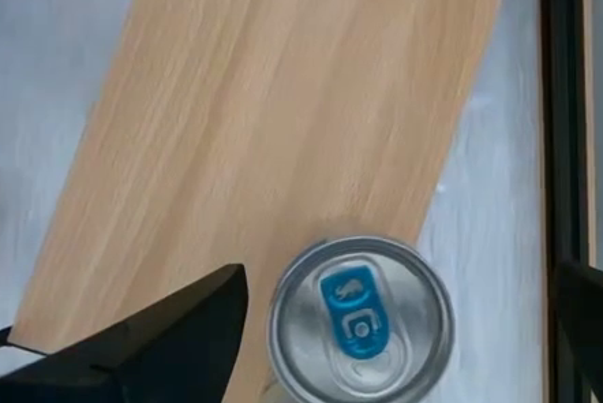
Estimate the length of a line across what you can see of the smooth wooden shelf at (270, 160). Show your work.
Physical size ~ 19.3 cm
Edge pixels: (99, 98), (425, 216)
Apparent size = sqrt((425 - 99)**2 + (216 - 98)**2) = 347 px
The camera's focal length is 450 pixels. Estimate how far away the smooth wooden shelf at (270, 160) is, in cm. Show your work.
Depth = focal length * physical size / apparent size = 450 * 19.3 / 347 = 25.0 cm
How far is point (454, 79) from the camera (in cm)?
26.0
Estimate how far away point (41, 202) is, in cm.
28.4
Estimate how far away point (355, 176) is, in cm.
25.4
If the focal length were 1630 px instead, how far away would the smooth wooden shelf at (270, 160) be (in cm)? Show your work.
Depth = focal length * physical size / apparent size = 1630 * 19.3 / 347 = 90.7 cm
